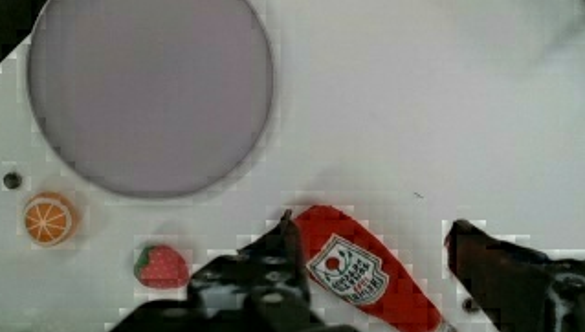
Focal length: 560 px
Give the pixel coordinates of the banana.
The camera can't see the banana from here.
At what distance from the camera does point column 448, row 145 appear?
I'd estimate 60 cm.
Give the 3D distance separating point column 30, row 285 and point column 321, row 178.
Looks like 31 cm.
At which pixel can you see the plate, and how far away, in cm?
column 149, row 72, 53 cm
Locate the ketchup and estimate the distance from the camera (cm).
column 369, row 285, 57 cm
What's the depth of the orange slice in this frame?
I'd estimate 56 cm.
